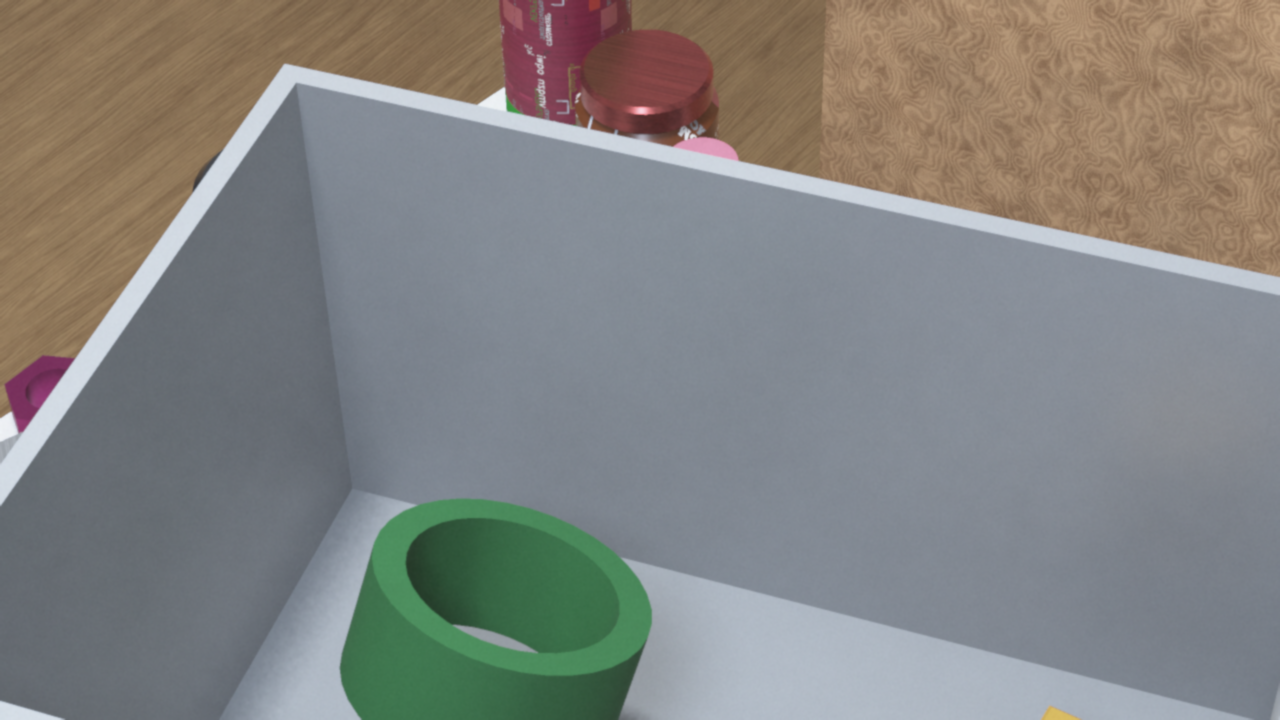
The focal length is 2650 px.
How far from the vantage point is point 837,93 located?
5.065 ft

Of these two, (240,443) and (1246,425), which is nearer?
(1246,425)

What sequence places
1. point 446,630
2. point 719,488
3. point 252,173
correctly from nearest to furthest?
point 446,630, point 252,173, point 719,488

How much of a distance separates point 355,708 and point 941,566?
9.62 inches

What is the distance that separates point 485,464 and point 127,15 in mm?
1673

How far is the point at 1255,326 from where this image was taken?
0.879 m

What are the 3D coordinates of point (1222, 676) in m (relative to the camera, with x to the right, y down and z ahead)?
(0.221, 0.120, 1.003)

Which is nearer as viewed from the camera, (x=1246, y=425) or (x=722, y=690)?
(x=1246, y=425)

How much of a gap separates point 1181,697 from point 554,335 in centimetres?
27.9

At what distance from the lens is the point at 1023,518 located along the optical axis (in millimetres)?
981

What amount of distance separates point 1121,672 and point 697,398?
7.76 inches

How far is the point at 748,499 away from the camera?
40.39 inches

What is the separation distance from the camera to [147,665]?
37.18 inches

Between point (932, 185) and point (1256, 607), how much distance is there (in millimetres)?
603

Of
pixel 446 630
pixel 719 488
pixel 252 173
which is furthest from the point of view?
pixel 719 488

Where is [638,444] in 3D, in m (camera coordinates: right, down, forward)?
(-0.001, 0.033, 1.026)

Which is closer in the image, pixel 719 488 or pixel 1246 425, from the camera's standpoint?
pixel 1246 425

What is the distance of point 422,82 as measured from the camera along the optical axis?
254.8 centimetres

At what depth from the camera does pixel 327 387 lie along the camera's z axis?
3.453ft

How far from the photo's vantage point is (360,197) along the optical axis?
3.227 feet

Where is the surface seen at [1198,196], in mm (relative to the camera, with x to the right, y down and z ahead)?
(299, -88, 1416)

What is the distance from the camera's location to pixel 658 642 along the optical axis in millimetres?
1045

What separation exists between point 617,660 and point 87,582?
179 millimetres
